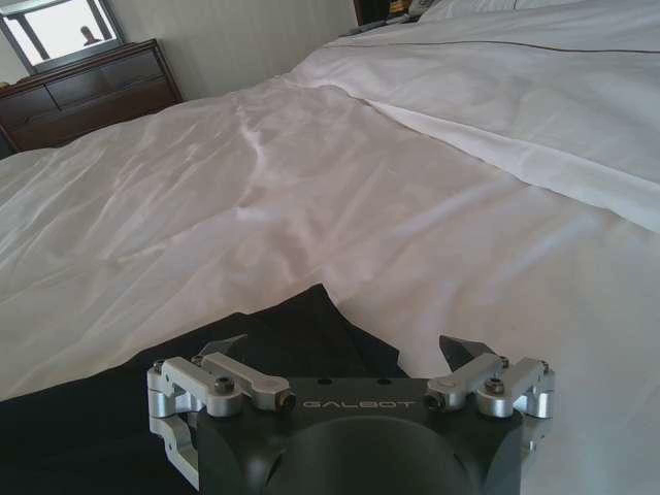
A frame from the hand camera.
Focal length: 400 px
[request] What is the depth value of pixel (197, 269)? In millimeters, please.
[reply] Approx. 430mm
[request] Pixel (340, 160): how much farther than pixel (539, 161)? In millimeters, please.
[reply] Approx. 201mm
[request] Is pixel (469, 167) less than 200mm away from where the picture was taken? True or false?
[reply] False
